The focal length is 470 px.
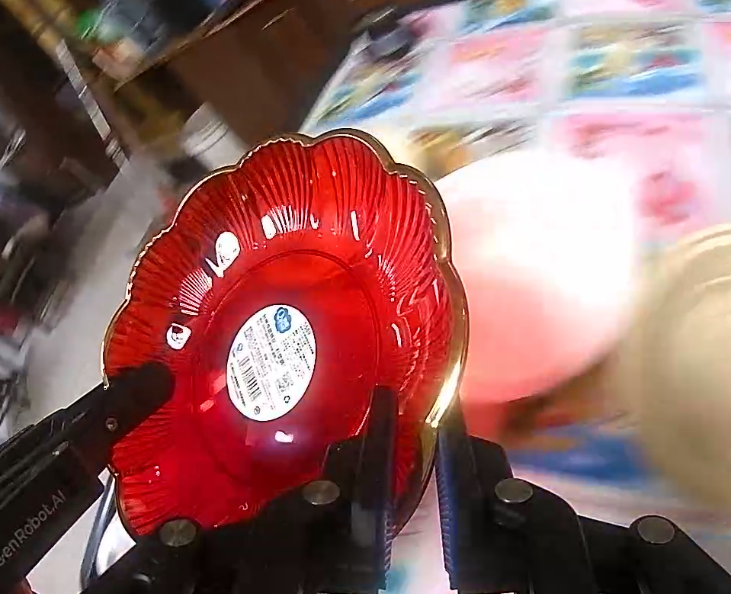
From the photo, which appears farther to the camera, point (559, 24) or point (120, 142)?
point (120, 142)

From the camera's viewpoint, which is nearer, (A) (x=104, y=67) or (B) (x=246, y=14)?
(B) (x=246, y=14)

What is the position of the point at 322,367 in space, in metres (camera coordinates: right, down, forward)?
(-0.014, 0.023, 0.154)

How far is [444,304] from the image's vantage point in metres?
0.119

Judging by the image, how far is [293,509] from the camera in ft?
0.251

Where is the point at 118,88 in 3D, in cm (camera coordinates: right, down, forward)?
(-119.4, -96.3, 184.3)

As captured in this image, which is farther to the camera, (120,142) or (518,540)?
(120,142)

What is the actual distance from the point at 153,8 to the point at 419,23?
1.402 m

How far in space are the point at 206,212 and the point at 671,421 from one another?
0.804 ft

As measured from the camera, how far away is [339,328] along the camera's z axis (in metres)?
0.159

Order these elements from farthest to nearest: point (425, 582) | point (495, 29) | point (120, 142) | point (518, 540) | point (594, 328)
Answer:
point (120, 142) → point (495, 29) → point (594, 328) → point (425, 582) → point (518, 540)

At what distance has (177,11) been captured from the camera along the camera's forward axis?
1333 mm

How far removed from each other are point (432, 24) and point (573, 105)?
0.273m

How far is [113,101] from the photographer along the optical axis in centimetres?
187.0

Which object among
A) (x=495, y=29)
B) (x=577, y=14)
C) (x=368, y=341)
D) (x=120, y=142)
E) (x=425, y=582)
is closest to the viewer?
(x=368, y=341)

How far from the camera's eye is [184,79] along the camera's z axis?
1542 millimetres

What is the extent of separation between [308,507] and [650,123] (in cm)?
35.0

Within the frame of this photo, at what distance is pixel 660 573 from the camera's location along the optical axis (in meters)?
0.052

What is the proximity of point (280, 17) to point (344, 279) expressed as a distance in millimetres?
1432

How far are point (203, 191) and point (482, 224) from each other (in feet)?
0.568

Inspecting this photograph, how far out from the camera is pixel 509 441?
24.0 centimetres

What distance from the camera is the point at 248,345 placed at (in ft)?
0.568

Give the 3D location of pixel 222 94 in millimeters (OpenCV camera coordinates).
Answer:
(-541, -738, 1566)
